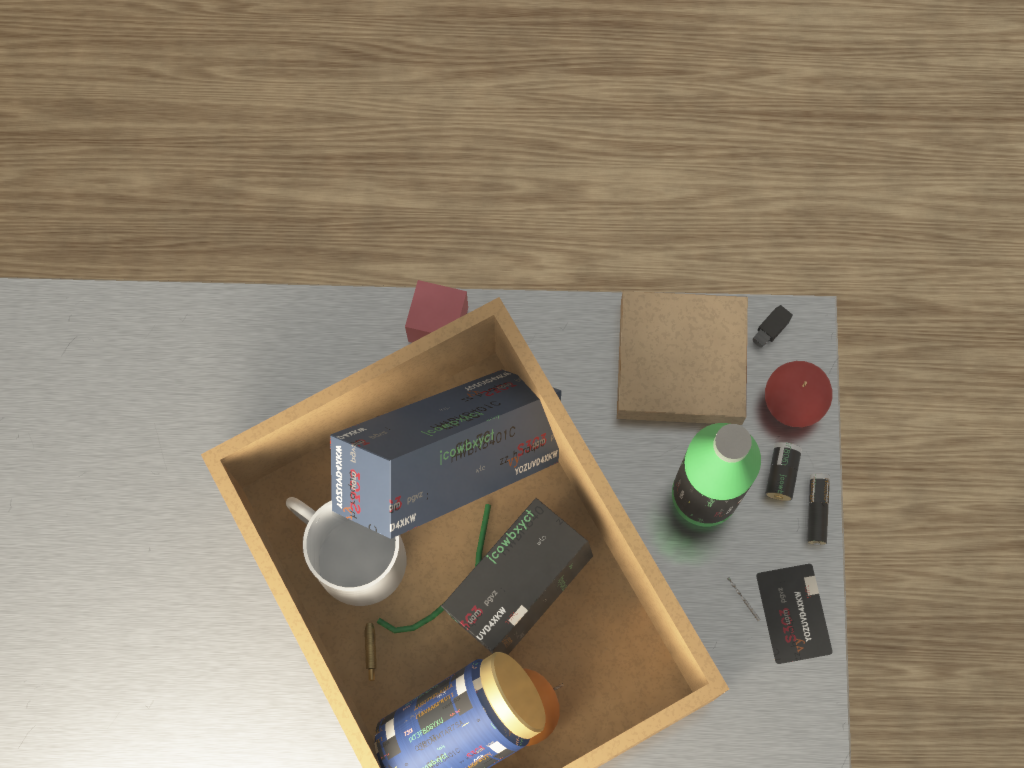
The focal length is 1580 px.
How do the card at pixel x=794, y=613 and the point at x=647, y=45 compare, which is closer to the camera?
card at pixel x=794, y=613
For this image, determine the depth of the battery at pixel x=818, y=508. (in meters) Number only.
1.48
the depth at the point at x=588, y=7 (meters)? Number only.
2.52
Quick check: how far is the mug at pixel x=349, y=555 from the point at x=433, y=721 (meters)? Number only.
0.22
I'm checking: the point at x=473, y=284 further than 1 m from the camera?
yes
